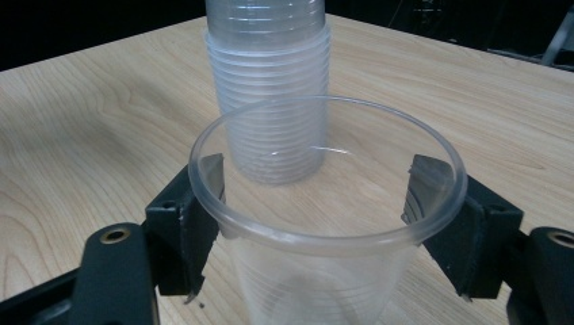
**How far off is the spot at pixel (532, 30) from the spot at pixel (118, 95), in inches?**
76.4 in

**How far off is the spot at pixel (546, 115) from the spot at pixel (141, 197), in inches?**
13.1 in

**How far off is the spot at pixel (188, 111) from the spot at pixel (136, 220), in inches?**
4.9 in

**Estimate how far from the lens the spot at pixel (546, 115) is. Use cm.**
25.4 cm

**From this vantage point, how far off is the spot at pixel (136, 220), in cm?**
18.2 cm

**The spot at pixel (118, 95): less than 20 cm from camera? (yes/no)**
no

